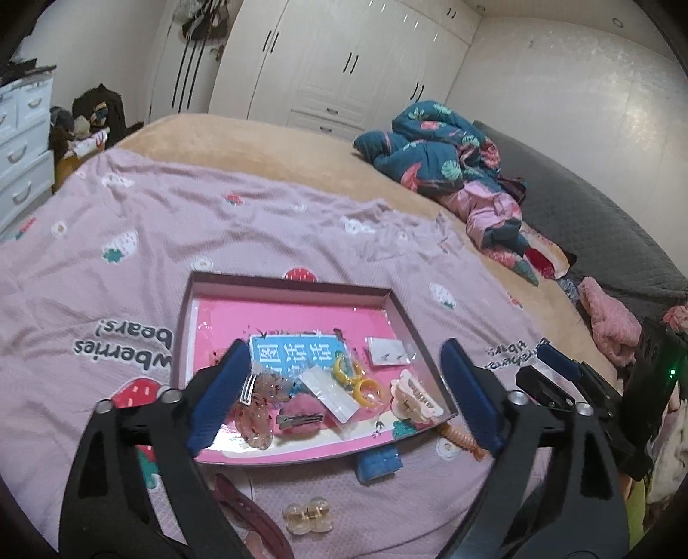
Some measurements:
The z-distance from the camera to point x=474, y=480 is 22.0 cm.
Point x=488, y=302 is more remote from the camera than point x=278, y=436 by 33.6 cm.
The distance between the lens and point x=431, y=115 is 121.4 cm.
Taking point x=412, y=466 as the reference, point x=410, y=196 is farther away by 84.9 cm.
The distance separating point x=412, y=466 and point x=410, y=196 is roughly 103.1 cm.
